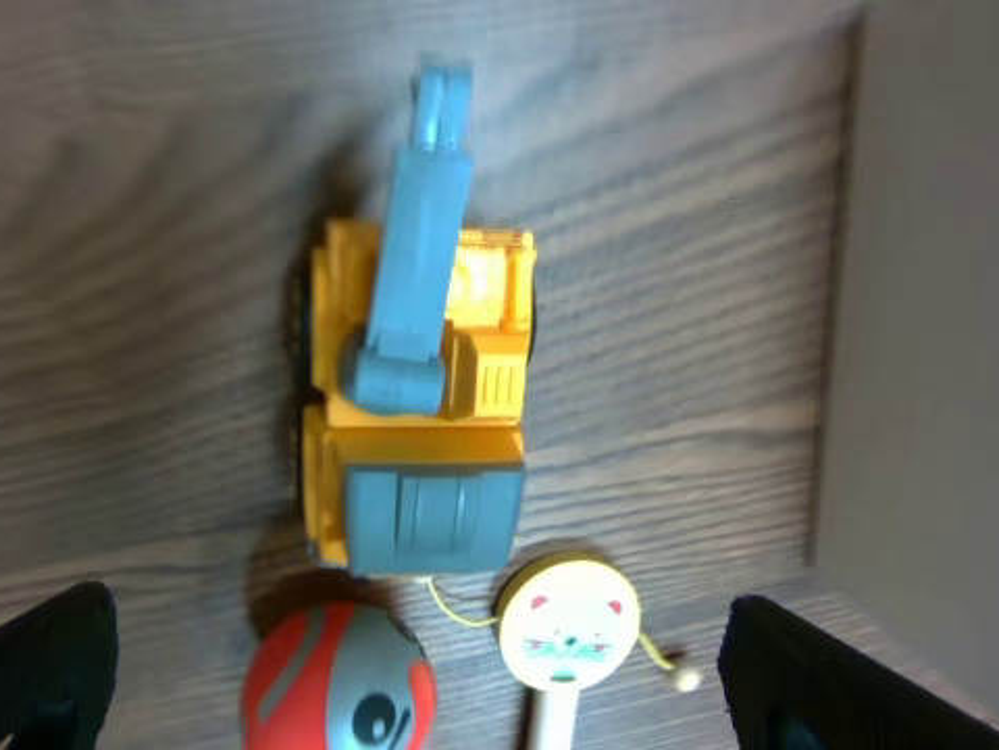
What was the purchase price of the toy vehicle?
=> The purchase price cannot be determined from the photograph.
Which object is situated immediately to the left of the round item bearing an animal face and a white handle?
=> The red and grey rounded object
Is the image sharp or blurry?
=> Blurry
